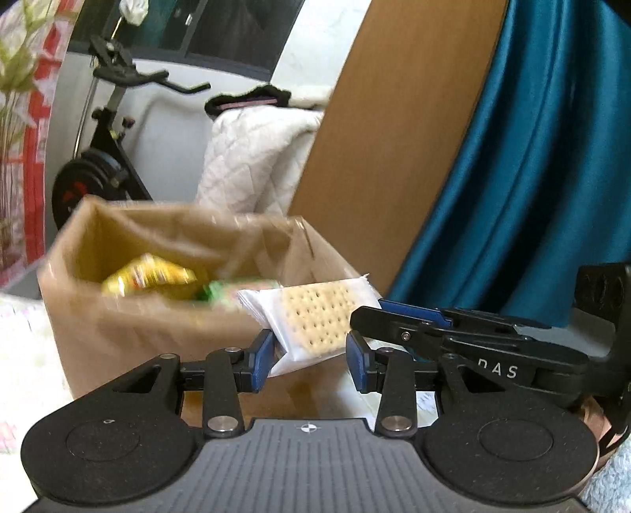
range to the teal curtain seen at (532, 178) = 0.448 m
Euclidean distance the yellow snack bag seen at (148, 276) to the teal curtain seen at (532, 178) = 0.675 m
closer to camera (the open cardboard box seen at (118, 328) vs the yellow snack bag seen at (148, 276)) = the open cardboard box
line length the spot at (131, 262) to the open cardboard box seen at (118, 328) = 0.196 m
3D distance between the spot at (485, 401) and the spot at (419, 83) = 0.658 m
